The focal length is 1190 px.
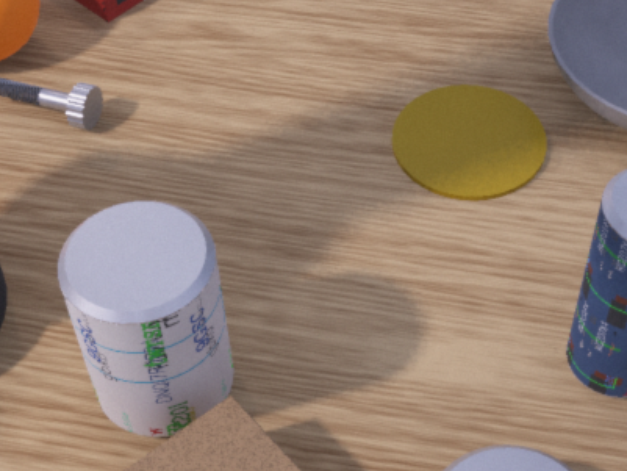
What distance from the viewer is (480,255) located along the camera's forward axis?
2.293 ft

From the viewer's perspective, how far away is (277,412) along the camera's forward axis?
0.636 metres

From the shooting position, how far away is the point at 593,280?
0.579 m

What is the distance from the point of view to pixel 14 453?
24.66 inches

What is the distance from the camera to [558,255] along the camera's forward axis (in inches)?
27.44

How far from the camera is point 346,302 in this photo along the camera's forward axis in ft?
2.232

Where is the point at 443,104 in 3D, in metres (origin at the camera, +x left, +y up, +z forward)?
(-0.085, 0.086, 0.775)

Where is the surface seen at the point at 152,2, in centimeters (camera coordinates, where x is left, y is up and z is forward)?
(11.3, 16.5, 85.3)

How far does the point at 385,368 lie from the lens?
25.64 inches

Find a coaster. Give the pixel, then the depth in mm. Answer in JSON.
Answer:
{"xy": [469, 143], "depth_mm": 752}

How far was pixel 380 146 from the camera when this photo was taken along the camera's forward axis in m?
0.758

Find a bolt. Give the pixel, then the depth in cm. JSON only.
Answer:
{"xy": [74, 105], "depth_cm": 75.5}
